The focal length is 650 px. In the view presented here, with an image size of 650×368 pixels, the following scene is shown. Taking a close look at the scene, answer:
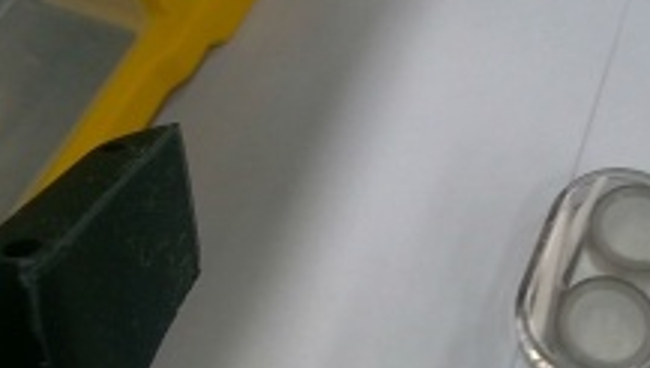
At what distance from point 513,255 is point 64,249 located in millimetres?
146

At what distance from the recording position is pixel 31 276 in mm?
72

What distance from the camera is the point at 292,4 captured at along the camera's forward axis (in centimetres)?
26.9

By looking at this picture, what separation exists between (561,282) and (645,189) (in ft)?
0.123

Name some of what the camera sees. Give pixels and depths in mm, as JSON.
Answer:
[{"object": "case", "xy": [609, 279], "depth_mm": 165}]

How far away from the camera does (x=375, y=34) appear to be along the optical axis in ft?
0.821

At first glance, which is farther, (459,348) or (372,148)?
(372,148)

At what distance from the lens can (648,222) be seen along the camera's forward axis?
17.0 centimetres

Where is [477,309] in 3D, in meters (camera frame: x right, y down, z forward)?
(0.046, 0.037, 0.188)

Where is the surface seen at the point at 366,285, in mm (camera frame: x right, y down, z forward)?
(13, 32, 201)

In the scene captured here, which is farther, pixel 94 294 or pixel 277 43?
pixel 277 43

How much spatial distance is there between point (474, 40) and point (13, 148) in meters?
0.157

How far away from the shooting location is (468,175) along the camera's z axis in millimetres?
210

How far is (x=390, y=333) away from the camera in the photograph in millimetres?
191

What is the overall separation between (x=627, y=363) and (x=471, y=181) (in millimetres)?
77

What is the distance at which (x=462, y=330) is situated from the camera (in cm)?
18.6

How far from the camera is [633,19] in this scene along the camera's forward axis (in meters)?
0.224

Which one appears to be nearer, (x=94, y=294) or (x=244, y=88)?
(x=94, y=294)
